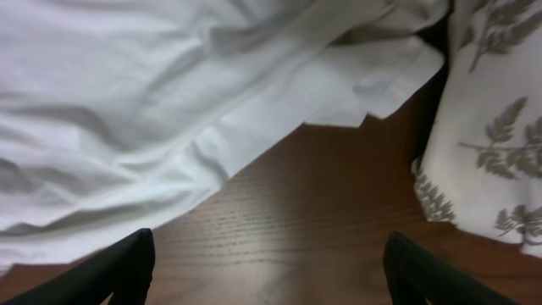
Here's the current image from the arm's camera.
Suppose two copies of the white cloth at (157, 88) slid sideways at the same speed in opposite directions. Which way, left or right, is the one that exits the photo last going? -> Right
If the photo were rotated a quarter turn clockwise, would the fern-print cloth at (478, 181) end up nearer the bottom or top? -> Bottom
